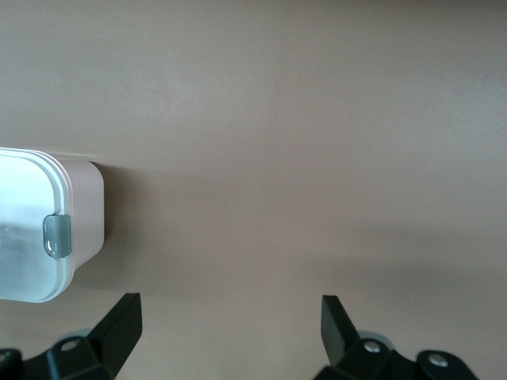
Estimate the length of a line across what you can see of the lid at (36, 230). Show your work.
Real span ≈ 22.9 cm
Edges: (36, 152), (36, 302)
Apparent span = 302 - 152 = 150 px
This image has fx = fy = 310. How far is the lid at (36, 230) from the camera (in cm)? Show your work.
Depth = focal length * real span / apparent span = 310 * 22.9 / 150 = 47.3 cm
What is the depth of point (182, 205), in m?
0.59
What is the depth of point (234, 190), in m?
0.58
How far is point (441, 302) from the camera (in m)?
0.57
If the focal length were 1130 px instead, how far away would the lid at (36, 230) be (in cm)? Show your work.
Depth = focal length * real span / apparent span = 1130 * 22.9 / 150 = 172.5 cm
